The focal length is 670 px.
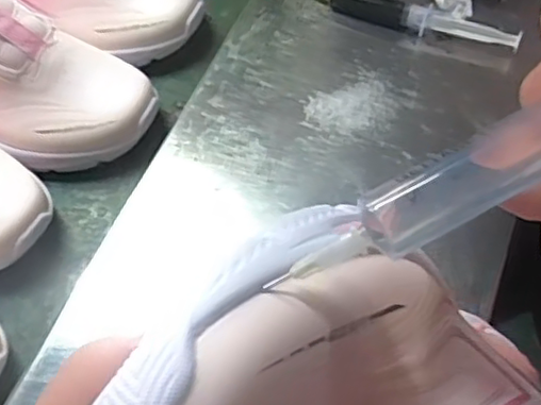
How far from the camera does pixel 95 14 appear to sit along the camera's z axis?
51.0 cm

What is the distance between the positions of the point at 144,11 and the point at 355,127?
185mm

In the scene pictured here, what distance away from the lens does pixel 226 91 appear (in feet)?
1.596

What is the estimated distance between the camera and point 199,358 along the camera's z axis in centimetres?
14.3

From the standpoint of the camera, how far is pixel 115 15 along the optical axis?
0.509 m

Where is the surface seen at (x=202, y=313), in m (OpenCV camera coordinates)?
(-0.015, 0.024, 0.148)

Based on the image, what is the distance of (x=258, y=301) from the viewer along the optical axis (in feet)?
0.503

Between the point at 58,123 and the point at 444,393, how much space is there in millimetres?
346

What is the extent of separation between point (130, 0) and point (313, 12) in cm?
14.1

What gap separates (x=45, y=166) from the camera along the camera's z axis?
0.479 m

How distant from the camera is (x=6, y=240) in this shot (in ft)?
1.382

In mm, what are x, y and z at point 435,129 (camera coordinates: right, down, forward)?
(114, -51, 471)

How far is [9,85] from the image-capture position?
1.507 ft

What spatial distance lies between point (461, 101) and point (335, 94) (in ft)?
0.296

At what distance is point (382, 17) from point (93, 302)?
0.987ft

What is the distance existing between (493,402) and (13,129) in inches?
14.72

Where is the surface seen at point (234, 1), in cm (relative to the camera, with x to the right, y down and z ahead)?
(-3.0, -17.1, 57.4)

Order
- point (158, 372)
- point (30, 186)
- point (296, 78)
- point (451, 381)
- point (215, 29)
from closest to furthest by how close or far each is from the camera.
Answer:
point (158, 372)
point (451, 381)
point (30, 186)
point (296, 78)
point (215, 29)

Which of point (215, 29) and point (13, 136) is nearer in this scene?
point (13, 136)

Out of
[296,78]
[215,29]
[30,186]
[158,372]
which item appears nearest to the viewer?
[158,372]

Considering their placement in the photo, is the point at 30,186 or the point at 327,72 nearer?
the point at 30,186

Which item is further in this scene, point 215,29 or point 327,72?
point 215,29

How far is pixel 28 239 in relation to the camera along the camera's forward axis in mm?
428
